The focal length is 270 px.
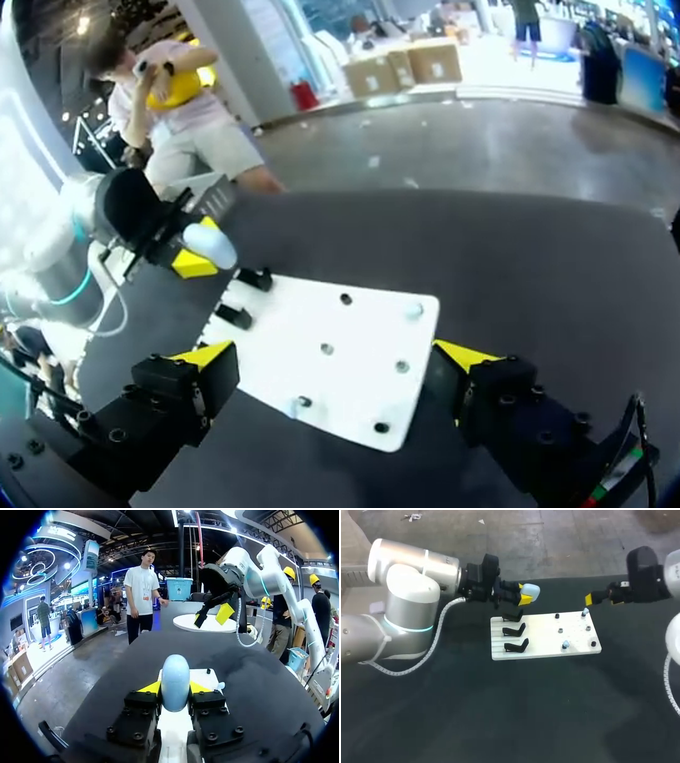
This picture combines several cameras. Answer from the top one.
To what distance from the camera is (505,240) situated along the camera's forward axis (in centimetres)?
27.0

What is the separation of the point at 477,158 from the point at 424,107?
1108 millimetres

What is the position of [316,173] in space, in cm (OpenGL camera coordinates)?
(-18.1, 65.1, -205.1)

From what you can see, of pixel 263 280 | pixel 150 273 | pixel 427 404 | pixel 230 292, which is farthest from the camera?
pixel 150 273

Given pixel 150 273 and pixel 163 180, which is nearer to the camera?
pixel 150 273

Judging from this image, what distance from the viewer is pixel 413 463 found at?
0.546 feet

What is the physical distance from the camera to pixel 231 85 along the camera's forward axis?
291.1 centimetres

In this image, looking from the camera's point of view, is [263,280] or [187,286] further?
[187,286]

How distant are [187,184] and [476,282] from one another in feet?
2.34

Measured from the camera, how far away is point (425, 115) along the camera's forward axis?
2129mm

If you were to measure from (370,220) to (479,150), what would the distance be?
162.3 centimetres

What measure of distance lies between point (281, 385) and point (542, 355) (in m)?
0.27

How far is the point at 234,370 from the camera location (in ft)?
0.31

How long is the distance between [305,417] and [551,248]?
0.33 metres

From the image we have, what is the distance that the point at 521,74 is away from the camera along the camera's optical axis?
1.93 meters

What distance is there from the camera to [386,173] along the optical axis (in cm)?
172.4

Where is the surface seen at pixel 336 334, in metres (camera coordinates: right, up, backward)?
(-0.004, -0.086, -0.272)

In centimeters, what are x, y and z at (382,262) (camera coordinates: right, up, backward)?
(5.1, -0.9, -31.9)

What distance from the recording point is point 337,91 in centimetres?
316.9

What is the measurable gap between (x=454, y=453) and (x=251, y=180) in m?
1.11

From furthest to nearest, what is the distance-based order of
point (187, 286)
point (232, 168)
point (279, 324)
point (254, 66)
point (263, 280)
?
point (254, 66) > point (232, 168) > point (187, 286) > point (263, 280) > point (279, 324)

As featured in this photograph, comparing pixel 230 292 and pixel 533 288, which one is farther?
pixel 230 292

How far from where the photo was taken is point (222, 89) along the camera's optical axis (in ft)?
9.71
